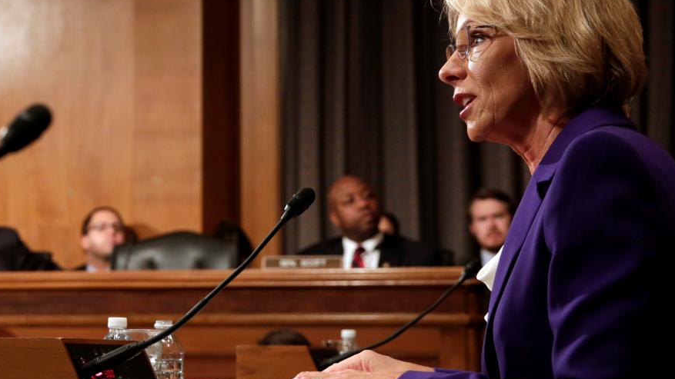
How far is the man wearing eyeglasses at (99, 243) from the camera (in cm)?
682.4
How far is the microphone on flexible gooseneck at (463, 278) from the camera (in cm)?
284.0
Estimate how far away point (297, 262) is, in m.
5.055
